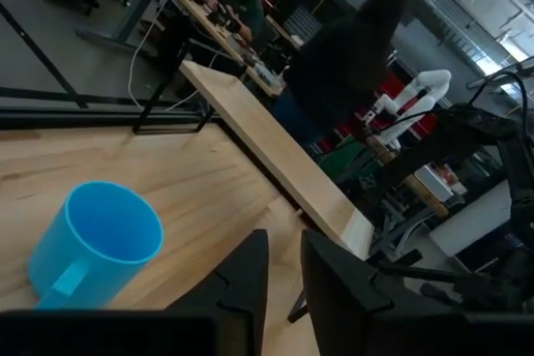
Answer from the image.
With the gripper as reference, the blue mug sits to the left.
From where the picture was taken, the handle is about 23cm away.
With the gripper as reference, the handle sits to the left.
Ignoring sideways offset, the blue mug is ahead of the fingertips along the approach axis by 19cm.
